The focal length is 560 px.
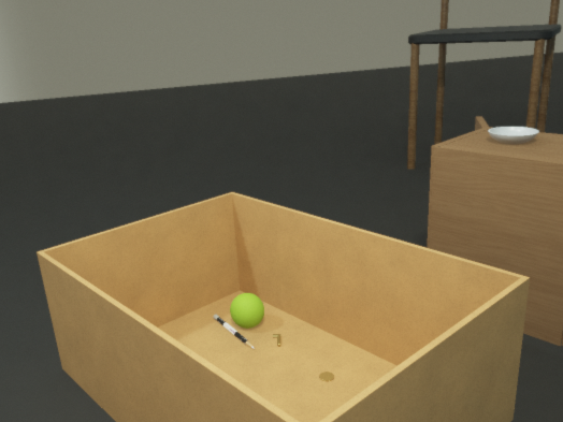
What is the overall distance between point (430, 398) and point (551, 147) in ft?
1.88

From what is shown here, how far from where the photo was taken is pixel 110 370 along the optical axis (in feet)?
2.54

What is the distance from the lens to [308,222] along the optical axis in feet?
3.21

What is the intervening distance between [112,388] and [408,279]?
1.519 ft

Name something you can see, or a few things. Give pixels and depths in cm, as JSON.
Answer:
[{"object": "bowl", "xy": [513, 131], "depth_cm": 105.2}]

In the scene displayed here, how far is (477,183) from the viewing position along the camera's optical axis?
98.2 cm

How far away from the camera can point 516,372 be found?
0.76 meters

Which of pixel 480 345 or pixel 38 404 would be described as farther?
pixel 38 404

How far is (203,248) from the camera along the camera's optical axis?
3.615 ft

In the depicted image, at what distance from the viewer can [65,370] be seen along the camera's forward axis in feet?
3.09

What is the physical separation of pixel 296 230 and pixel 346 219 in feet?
1.96

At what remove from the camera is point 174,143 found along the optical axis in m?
2.71

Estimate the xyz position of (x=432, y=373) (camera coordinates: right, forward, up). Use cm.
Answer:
(15.8, 58.7, -17.0)

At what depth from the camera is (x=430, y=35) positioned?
187.0 cm

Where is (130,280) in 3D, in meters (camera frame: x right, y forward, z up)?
(-0.273, 1.000, -0.126)

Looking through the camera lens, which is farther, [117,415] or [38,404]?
[38,404]

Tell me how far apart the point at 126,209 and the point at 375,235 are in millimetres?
1100
